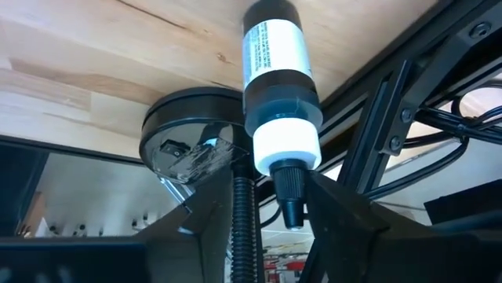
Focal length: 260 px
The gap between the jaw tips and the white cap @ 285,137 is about 21 mm.
